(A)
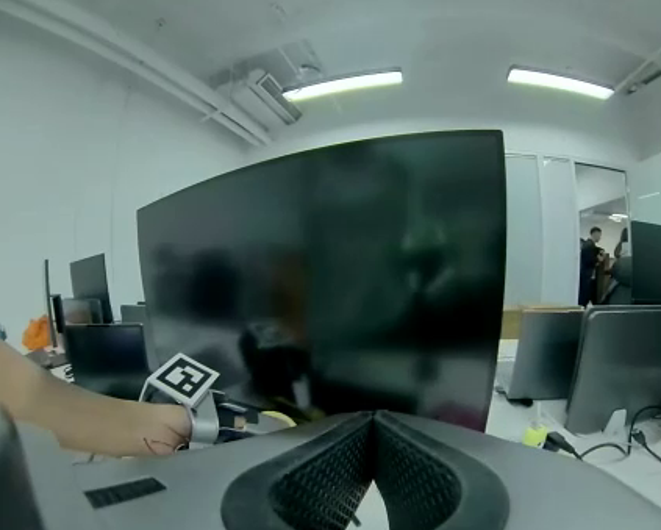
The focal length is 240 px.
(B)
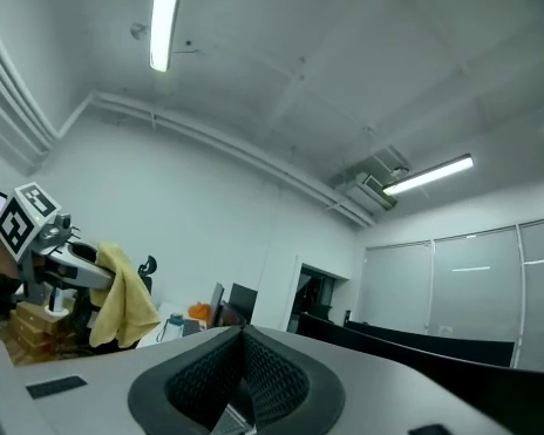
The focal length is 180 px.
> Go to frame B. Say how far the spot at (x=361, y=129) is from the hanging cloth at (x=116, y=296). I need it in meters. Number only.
3.00
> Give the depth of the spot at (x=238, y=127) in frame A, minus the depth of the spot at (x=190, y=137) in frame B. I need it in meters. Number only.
0.37
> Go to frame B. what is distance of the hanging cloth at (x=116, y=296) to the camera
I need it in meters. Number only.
0.17
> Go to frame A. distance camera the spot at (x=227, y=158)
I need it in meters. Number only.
3.06
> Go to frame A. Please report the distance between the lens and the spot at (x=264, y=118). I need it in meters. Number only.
2.97
